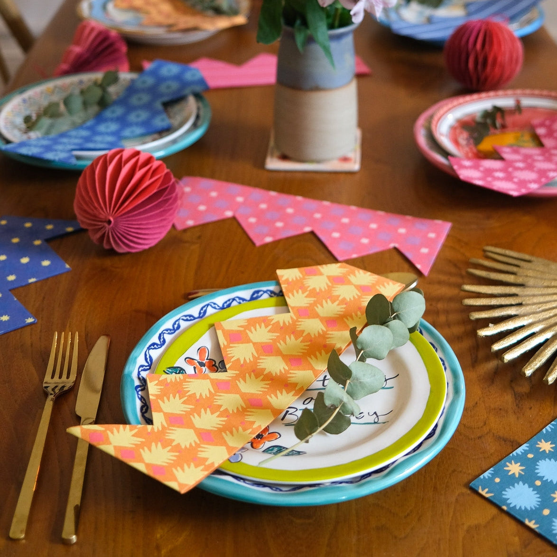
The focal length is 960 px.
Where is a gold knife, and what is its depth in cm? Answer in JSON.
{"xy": [87, 418], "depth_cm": 73.9}
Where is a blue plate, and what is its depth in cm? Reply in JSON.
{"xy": [271, 490], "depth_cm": 65.3}
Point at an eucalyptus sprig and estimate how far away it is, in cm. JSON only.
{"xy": [359, 371], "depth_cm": 70.0}
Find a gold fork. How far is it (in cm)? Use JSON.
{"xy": [53, 391], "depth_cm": 76.7}
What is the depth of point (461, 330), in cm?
82.9
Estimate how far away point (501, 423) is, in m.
0.739
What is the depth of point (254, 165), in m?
1.106
